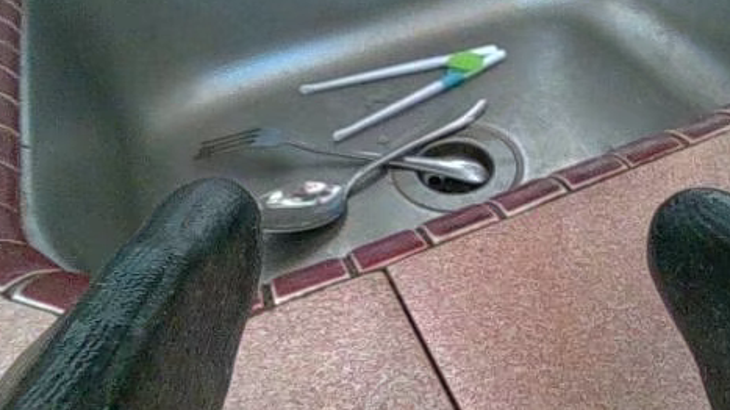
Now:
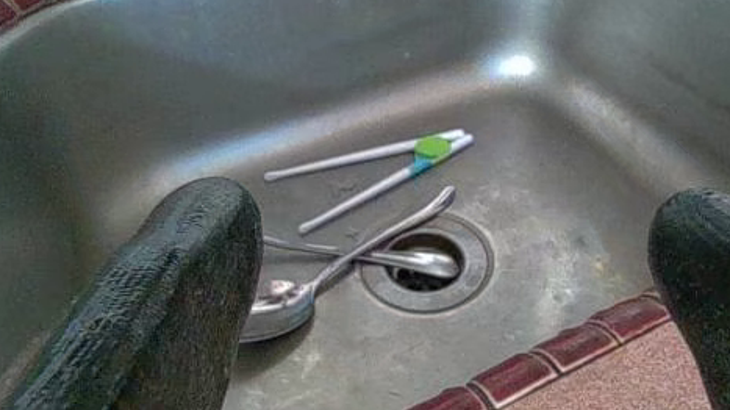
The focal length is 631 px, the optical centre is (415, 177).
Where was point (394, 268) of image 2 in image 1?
[425, 173]
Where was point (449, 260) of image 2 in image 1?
[479, 167]
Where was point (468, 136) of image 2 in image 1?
[500, 52]
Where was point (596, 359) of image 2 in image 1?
[606, 179]
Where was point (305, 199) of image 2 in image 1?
[340, 109]
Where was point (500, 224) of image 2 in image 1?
[531, 133]
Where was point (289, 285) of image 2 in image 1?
[323, 186]
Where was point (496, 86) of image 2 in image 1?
[530, 2]
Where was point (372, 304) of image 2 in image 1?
[404, 204]
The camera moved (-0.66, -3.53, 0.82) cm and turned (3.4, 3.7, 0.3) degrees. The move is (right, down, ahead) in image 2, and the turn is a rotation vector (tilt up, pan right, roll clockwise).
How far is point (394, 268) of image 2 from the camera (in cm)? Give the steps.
Match in image 1: (425, 173)
Lens distortion: small
With the camera's turn undone = (425, 173) rotated by (-3.4, -3.7, -0.3) degrees = (384, 211)
Shift in y = 211 - 268 = -57 px
Pixels from centre = 211 - 177 = 34 px
Depth = (focal length * move down - pixels from centre * move ahead) / shift = (631 * (-3.53) - 34 * 0.82) / (-57) = (-2227.43 - 27.88) / (-57) = -2255.31 / (-57) = 39.6 cm
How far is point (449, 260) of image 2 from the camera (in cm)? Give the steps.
Match in image 1: (479, 167)
Lens distortion: small
With the camera's turn undone = (479, 167) rotated by (-3.4, -3.7, -0.3) degrees = (438, 204)
Shift in y = 204 - 260 = -56 px
Pixels from centre = 204 - 177 = 27 px
Depth = (focal length * move down - pixels from centre * move ahead) / shift = (631 * (-3.53) - 27 * 0.82) / (-56) = (-2227.43 - 22.14) / (-56) = -2249.57 / (-56) = 40.2 cm
